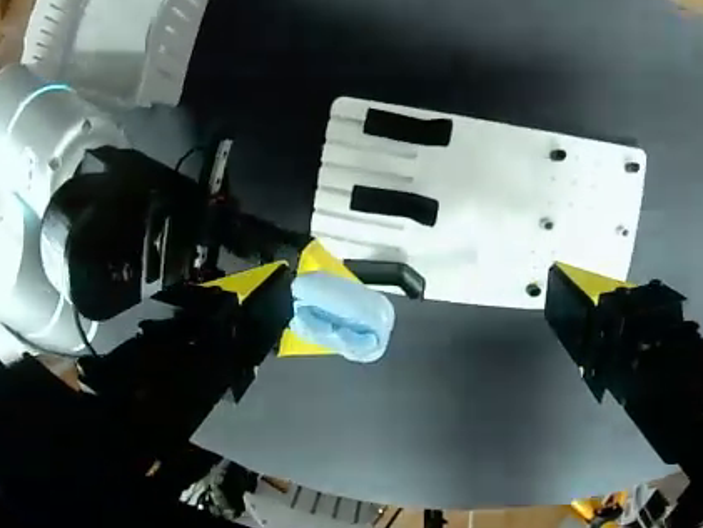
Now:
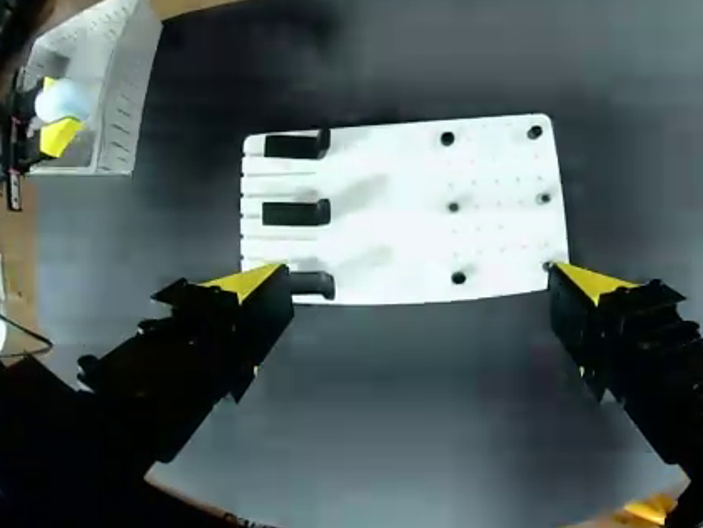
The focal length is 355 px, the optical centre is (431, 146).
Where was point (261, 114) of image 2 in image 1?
[348, 71]
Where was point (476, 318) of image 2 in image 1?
[534, 325]
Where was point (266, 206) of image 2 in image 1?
[357, 189]
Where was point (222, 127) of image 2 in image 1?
[300, 76]
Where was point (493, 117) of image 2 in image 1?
[600, 142]
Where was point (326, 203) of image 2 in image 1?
[432, 201]
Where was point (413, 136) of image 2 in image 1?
[526, 143]
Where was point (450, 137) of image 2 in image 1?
[561, 154]
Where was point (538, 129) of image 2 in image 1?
[636, 166]
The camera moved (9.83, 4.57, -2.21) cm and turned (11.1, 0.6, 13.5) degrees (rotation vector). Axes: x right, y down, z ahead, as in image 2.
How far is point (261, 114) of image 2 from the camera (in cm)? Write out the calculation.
In image 1: (348, 71)
Lens distortion: too large to triangulate
Depth ≈ 33.2 cm
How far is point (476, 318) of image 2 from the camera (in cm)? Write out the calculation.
In image 1: (534, 325)
Lens distortion: too large to triangulate
Depth ≈ 28.0 cm
